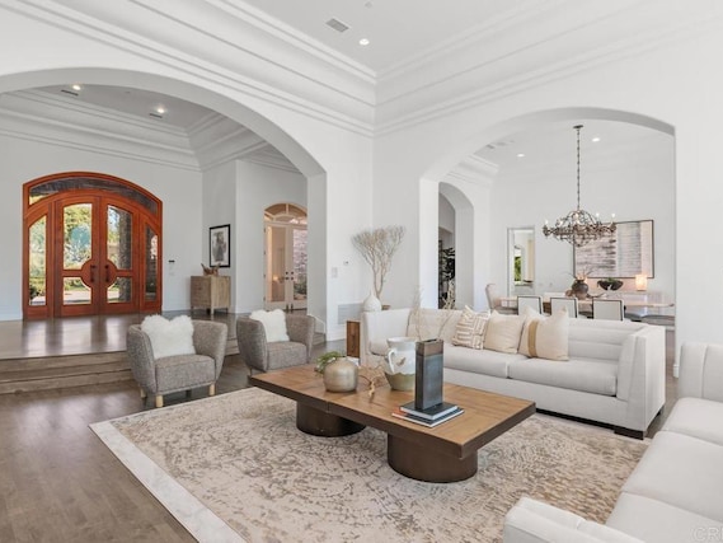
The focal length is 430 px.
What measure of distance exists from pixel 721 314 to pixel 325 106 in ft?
19.4

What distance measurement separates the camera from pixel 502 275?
447 inches

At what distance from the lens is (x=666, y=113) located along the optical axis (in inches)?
198

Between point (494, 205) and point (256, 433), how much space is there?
9.74 m

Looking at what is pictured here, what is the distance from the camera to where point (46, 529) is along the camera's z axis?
208 centimetres

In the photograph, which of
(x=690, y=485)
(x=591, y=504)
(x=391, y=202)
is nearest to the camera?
(x=690, y=485)

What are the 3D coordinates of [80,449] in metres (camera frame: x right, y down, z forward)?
(-1.98, 1.26, 3.00)

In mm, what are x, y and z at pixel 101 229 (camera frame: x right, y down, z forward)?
(-5367, -862, 8747)

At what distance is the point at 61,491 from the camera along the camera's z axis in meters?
2.43

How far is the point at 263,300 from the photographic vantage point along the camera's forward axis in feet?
32.5

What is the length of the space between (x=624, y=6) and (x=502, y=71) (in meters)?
1.52

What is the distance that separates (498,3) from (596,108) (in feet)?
5.89

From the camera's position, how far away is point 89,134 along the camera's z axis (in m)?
8.24

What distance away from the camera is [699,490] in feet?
5.30

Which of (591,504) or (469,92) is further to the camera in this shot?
(469,92)

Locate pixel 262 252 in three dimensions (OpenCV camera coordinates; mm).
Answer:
(-2269, -434, 9778)

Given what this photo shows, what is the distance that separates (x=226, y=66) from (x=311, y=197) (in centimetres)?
256

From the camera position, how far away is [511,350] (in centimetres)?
424

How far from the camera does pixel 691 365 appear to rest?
9.52ft

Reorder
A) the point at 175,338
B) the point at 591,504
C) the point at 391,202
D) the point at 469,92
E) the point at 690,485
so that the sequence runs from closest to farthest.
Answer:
the point at 690,485 < the point at 591,504 < the point at 175,338 < the point at 469,92 < the point at 391,202

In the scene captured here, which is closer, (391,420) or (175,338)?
(391,420)

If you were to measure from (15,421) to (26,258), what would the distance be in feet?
18.5

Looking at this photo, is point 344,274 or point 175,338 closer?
point 175,338
